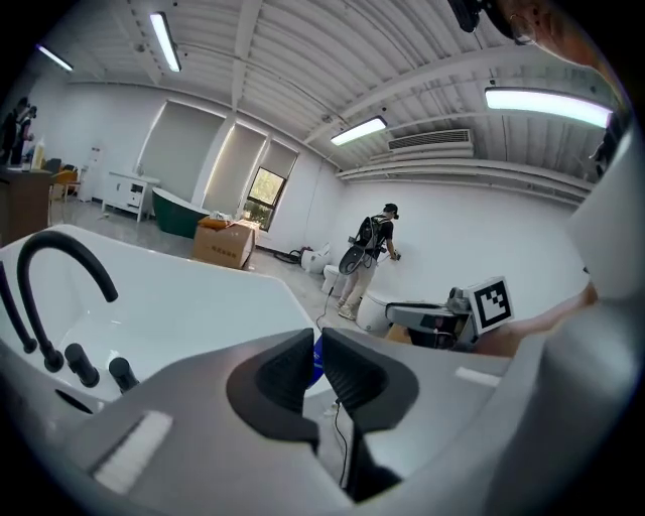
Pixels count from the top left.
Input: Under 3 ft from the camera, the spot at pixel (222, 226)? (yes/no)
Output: no
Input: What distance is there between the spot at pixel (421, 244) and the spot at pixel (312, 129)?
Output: In the real scene, the spot at pixel (421, 244) and the spot at pixel (312, 129) are separated by 10.4 ft, point to point.
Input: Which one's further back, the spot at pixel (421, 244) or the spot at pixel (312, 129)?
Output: Of the pair the spot at pixel (421, 244) and the spot at pixel (312, 129), the one farther out is the spot at pixel (312, 129).
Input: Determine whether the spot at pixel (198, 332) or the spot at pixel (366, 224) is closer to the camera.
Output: From the camera's viewpoint, the closer of the spot at pixel (198, 332) and the spot at pixel (366, 224) is the spot at pixel (198, 332).
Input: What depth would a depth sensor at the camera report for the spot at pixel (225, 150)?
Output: The spot at pixel (225, 150) lies at roughly 8.6 ft from the camera.
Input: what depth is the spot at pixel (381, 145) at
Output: From the lens, the spot at pixel (381, 145) is about 8.0 ft away.
